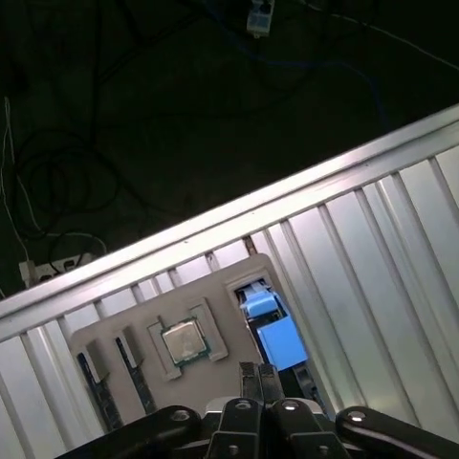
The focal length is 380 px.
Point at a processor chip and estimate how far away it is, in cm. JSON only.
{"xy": [185, 343], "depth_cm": 34.7}
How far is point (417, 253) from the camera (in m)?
0.37
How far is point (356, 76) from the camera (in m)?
1.21
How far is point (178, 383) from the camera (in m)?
0.36
